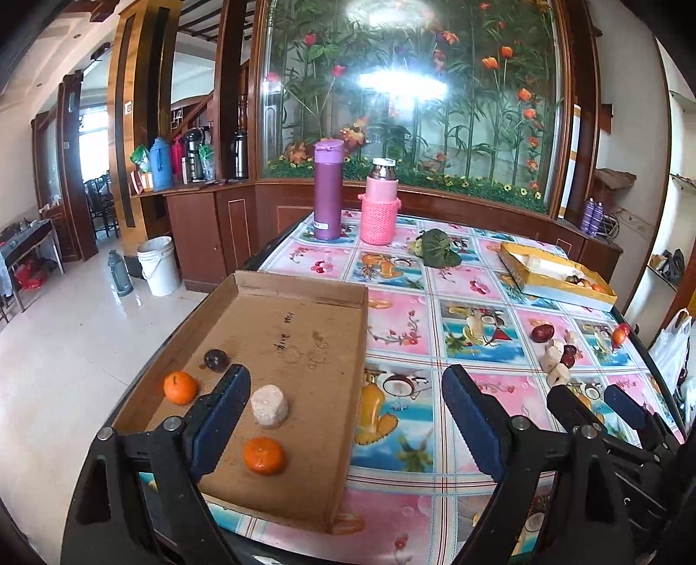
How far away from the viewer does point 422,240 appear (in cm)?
51.1

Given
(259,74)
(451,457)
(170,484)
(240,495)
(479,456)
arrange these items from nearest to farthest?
(170,484) → (479,456) → (240,495) → (451,457) → (259,74)

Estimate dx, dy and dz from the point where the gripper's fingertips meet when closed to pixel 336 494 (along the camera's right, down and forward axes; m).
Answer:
(-0.007, 0.112, 0.022)

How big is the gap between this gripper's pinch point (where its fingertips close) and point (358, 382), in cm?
11.8

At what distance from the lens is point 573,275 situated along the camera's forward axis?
491 mm

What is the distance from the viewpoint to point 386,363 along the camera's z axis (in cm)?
29.9

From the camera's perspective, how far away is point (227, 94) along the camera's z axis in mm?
1175

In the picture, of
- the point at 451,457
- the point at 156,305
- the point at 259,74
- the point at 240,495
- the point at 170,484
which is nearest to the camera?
the point at 170,484

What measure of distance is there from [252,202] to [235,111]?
2.091ft

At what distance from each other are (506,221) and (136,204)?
2517 mm

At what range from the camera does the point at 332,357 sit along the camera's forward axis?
0.298 m

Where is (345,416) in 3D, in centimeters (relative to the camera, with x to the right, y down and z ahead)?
(-0.1, 11.6, 23.2)

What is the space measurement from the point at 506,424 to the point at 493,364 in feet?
0.883

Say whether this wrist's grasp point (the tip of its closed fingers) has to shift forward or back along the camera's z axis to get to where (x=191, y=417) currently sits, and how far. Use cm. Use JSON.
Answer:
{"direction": "back", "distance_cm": 6.1}

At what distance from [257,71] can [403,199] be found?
1.135 meters

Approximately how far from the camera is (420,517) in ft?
0.488

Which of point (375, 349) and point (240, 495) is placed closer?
point (240, 495)

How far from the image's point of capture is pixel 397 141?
1274 millimetres

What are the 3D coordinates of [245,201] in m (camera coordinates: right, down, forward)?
(-0.594, -0.541, 1.438)

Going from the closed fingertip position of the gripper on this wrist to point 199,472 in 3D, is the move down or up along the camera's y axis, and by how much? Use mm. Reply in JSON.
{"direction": "down", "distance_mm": 18}

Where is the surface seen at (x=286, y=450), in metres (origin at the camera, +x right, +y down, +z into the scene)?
(-0.052, 0.136, 0.197)

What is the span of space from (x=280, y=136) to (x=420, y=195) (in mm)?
867

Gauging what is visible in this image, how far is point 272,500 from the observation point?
0.516 ft

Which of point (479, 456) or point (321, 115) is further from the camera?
point (321, 115)

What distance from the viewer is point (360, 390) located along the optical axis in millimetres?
222

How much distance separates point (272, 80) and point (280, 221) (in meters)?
0.886

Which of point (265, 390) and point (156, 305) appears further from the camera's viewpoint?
point (156, 305)
